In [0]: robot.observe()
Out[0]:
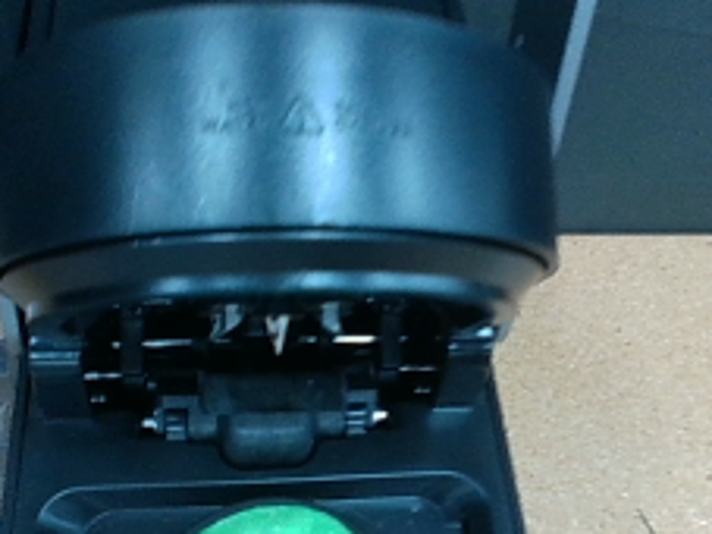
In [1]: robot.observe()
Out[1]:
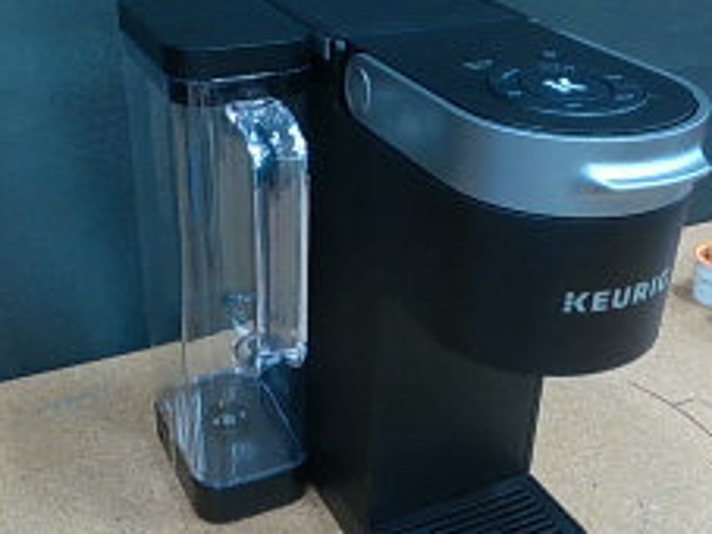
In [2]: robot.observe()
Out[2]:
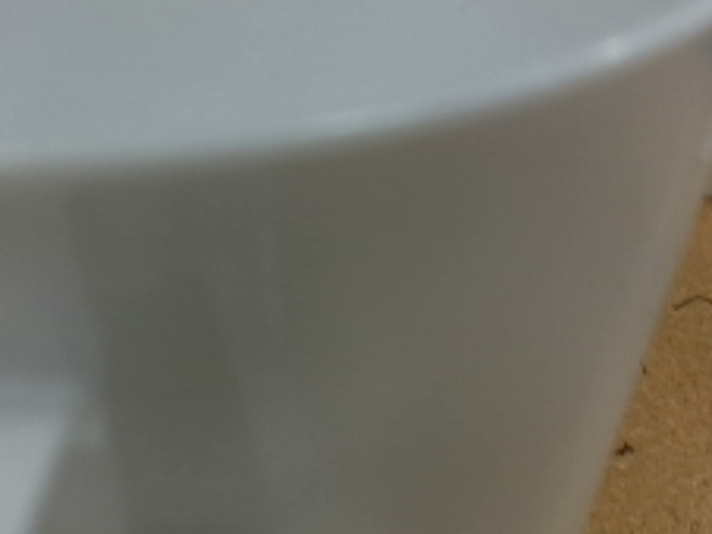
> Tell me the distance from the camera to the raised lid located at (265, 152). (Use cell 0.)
136 millimeters.
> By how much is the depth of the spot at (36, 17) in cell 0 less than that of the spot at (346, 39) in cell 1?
221 millimeters.
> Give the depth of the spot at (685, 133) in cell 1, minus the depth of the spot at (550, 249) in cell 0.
217 millimeters.
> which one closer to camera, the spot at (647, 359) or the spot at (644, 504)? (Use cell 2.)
The spot at (644, 504).
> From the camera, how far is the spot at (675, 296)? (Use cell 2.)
475 millimeters.
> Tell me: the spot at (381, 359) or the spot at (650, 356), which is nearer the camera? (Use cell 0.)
The spot at (381, 359).
